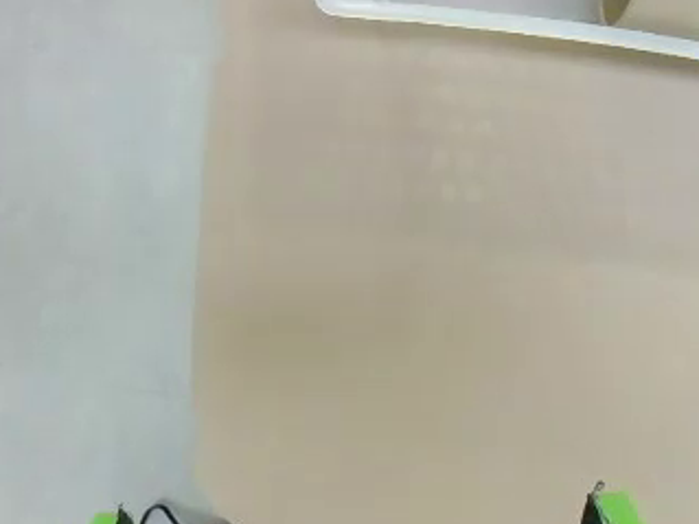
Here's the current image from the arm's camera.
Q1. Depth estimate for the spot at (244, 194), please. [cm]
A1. roughly 37.5 centimeters

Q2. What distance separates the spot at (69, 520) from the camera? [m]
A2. roughly 1.462 meters

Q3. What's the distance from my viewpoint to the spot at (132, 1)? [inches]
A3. roughly 49.8 inches

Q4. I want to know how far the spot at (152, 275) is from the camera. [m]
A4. roughly 1.347 meters

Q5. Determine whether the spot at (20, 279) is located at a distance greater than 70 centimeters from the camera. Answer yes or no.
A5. yes

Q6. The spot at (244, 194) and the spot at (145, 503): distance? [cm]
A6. roughly 121.4 centimeters

